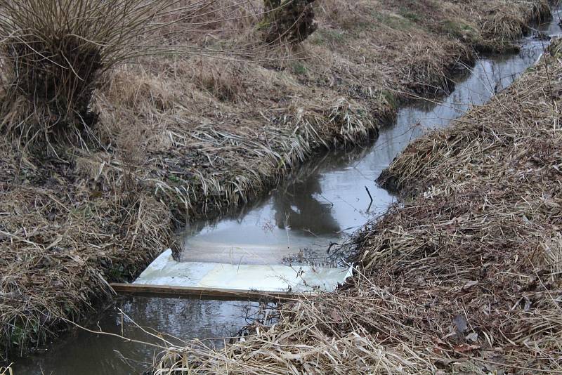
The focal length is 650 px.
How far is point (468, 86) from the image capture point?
1229 centimetres

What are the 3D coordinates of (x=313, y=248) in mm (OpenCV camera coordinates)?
(324, 610, 6461)

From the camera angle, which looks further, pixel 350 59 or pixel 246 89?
pixel 350 59

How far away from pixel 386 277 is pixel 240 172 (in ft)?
10.6

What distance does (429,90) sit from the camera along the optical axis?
39.4ft

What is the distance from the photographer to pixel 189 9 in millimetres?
6387

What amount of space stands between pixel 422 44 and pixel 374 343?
10683 millimetres

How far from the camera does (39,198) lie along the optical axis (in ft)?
20.1

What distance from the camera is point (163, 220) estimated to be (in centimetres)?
661

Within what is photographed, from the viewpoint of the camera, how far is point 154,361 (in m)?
4.17

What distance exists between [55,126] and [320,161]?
3.65 metres

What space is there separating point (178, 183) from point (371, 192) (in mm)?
2391

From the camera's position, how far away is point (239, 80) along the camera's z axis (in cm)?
1006

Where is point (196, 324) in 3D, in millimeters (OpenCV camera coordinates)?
(-669, 1080, 5145)

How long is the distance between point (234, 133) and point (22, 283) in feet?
13.6

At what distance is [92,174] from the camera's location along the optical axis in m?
6.76

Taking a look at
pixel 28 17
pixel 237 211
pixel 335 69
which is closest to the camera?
pixel 28 17

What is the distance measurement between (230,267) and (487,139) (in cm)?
343

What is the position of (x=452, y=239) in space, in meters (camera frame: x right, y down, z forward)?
(1.33, 0.40, 5.08)

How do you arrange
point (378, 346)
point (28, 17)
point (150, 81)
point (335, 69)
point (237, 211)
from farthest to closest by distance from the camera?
point (335, 69), point (150, 81), point (237, 211), point (28, 17), point (378, 346)

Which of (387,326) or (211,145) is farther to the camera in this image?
(211,145)

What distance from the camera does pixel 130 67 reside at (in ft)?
30.8

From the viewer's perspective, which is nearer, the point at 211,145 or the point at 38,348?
the point at 38,348
